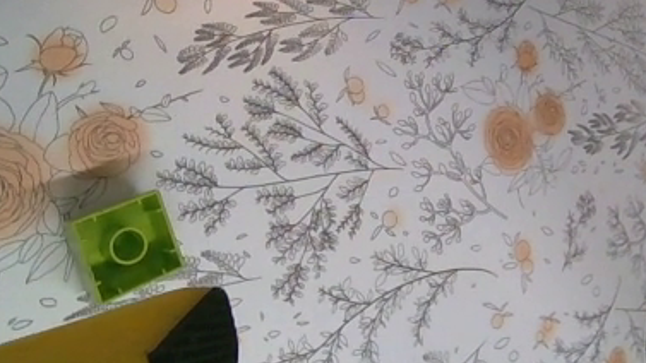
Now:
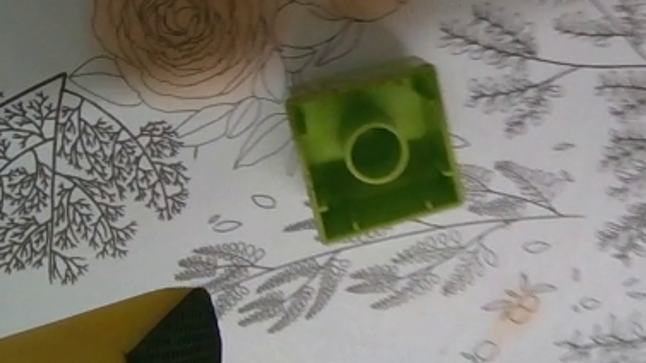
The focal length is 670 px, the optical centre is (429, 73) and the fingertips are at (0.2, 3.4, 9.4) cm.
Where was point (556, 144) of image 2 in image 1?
[237, 236]
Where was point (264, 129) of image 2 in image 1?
[46, 253]
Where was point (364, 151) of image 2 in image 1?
[121, 246]
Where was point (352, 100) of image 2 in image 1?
[110, 217]
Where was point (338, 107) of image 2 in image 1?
[100, 225]
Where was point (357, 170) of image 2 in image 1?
[117, 257]
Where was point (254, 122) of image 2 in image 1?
[39, 250]
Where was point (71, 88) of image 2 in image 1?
out of view
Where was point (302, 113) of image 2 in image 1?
[78, 229]
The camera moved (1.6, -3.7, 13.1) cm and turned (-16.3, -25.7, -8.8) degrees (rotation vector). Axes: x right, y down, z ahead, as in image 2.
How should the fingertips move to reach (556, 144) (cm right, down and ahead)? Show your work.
Same point in image 1: (237, 236)
Lens distortion: small
Without the rotation = (237, 236) rotated by (16.3, 25.7, 8.8) degrees = (538, 31)
Disparity in y = 31 - 144 = -113 px
Pixels from centre = 31 - 73 = -42 px
Depth = (focal length · move down - pixels from centre · move ahead) / disparity = (670 · (-3.7) - (-42) · 13.1) / (-113) = (-2479 - (-550.2)) / (-113) = -1928.8 / (-113) = 17.1 cm
Right of the camera = (x - centre x) · depth / focal length = (556 - 429) · 17.1 / 670 = 3.2 cm
Down from the camera = (y - centre y) · depth / focal length = (144 - 73) · 17.1 / 670 = 1.8 cm
From the fingertips = (right, down, depth) - fingertips = (3.2, 1.8, 17.1) - (0.2, 3.4, 9.4) = (3.0, -1.6, 7.7) cm
If I closed now, would that point be between the fingertips? no
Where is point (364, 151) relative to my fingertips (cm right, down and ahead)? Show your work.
Same point in image 1: (121, 246)
Lens distortion: small
Without the rotation = (121, 246) rotated by (16.3, 25.7, 8.8) degrees = (439, 21)
Disparity in y = 21 - 151 = -130 px
Pixels from centre = 21 - 73 = -52 px
Depth = (focal length · move down - pixels from centre · move ahead) / disparity = (670 · (-3.7) - (-52) · 13.1) / (-130) = (-2479 - (-681.2)) / (-130) = -1797.8 / (-130) = 13.8 cm
Right of the camera = (x - centre x) · depth / focal length = (364 - 429) · 13.8 / 670 = -1.3 cm
Down from the camera = (y - centre y) · depth / focal length = (151 - 73) · 13.8 / 670 = 1.6 cm
From the fingertips = (right, down, depth) - fingertips = (-1.3, 1.6, 13.8) - (0.2, 3.4, 9.4) = (-1.5, -1.8, 4.4) cm
If I closed now, would that point be between the fingertips? no
